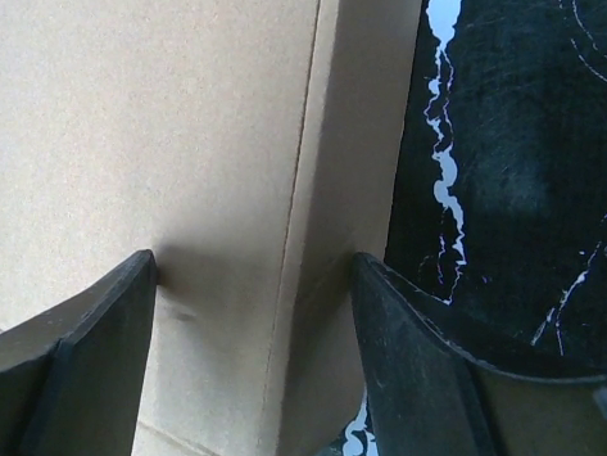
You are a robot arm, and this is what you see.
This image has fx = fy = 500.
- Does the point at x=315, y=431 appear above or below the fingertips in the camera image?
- Below
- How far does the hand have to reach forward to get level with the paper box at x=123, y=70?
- 5 centimeters
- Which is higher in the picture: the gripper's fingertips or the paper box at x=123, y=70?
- The paper box at x=123, y=70
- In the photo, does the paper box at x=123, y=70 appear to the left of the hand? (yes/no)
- Yes
